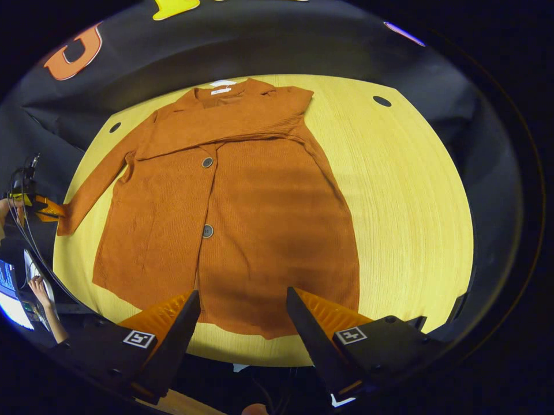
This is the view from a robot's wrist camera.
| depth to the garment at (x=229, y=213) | 26.4 centimeters |
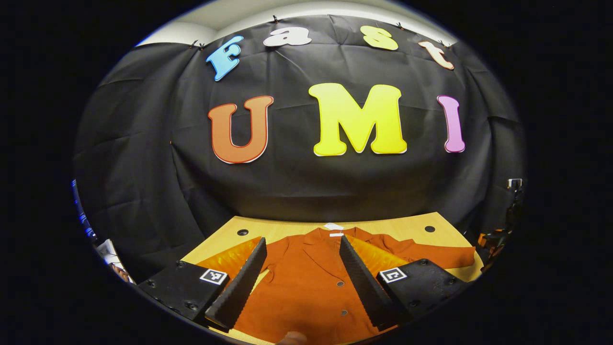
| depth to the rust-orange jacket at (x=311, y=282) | 32.3 centimeters |
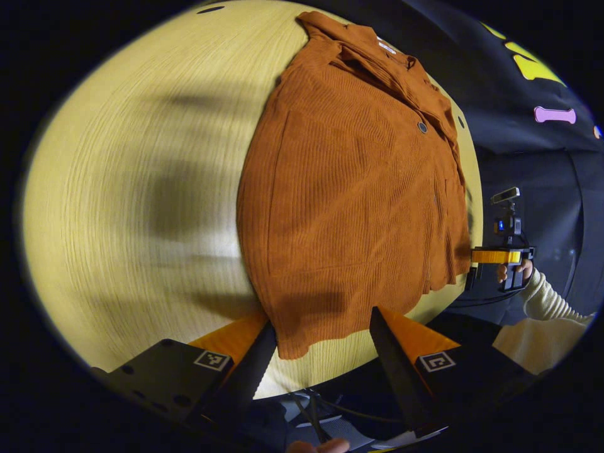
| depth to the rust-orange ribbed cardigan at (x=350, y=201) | 16.1 centimeters |
